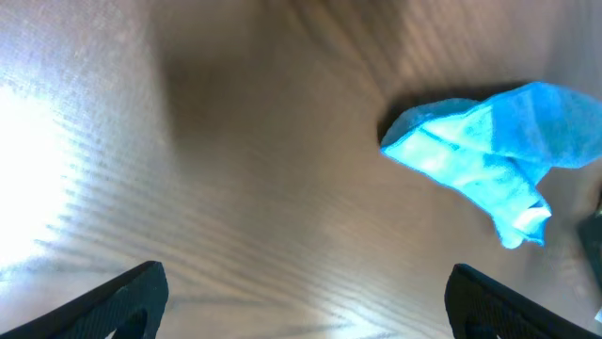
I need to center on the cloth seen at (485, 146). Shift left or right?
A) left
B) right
B
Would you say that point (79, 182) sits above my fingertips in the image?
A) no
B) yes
B
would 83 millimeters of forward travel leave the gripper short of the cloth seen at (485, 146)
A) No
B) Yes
B
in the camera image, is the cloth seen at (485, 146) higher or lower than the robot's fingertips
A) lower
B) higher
B
